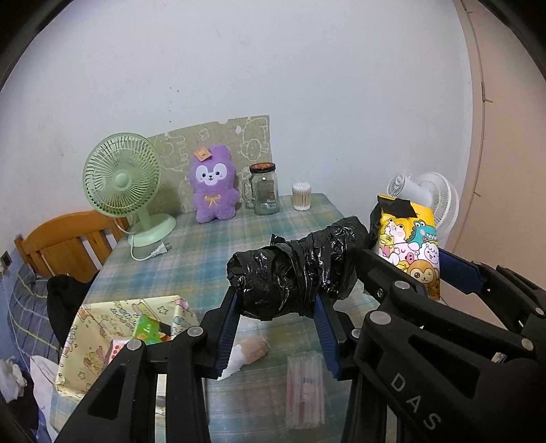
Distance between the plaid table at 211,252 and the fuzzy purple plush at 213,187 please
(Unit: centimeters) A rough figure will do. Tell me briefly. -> Approximately 19 centimetres.
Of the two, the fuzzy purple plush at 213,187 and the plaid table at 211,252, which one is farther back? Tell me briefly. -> The fuzzy purple plush is further.
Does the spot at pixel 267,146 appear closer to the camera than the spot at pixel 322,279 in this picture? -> No
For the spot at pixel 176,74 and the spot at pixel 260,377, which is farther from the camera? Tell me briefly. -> The spot at pixel 176,74 lies farther out.
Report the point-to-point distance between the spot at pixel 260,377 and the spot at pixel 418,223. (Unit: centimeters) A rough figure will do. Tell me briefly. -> I'd say 26 centimetres.
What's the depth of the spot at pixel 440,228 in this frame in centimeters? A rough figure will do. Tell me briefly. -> 53 centimetres, roughly.
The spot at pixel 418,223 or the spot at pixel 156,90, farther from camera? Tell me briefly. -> The spot at pixel 156,90 is more distant.
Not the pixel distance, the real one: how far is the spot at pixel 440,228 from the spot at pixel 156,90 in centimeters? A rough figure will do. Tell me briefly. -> The distance is about 99 centimetres.
